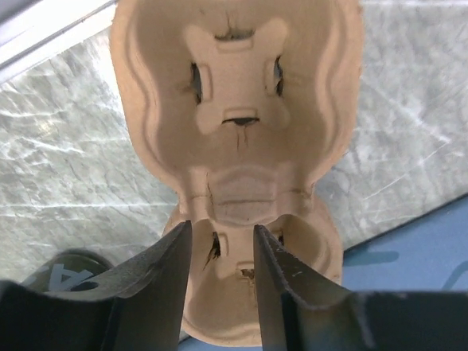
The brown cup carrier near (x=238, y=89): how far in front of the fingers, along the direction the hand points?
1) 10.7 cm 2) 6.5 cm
2

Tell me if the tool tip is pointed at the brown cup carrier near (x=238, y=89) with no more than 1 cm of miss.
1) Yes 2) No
2

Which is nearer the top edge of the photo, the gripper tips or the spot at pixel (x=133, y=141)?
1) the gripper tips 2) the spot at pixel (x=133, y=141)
2

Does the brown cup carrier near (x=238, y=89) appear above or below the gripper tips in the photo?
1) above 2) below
1

